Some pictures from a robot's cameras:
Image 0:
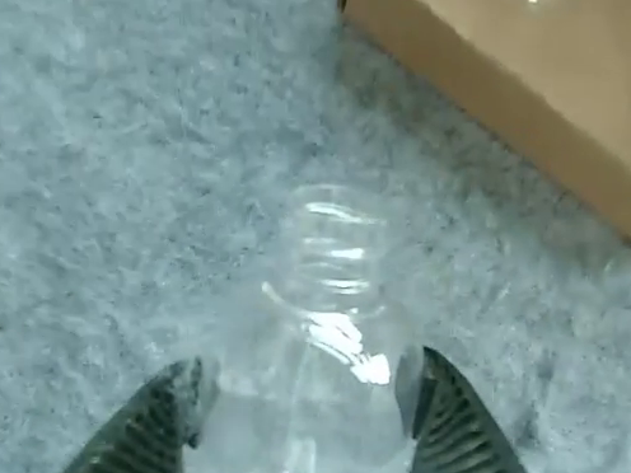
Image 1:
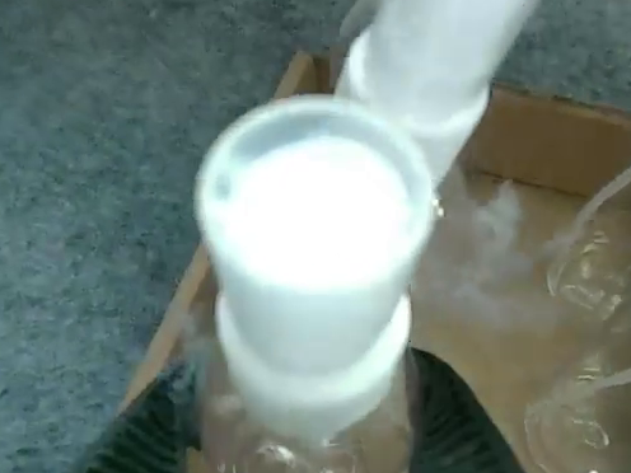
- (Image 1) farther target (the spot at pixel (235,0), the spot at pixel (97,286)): the spot at pixel (235,0)
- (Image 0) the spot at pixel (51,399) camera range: 19.0 cm
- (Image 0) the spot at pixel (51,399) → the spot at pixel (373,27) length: 16.8 cm
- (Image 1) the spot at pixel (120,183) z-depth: 23.1 cm
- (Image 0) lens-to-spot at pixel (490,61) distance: 17.6 cm
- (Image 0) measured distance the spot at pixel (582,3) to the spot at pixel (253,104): 13.4 cm
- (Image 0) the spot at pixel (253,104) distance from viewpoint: 21.4 cm
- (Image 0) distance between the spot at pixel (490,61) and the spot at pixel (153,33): 12.2 cm
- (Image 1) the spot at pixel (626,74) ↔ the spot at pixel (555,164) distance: 7.3 cm
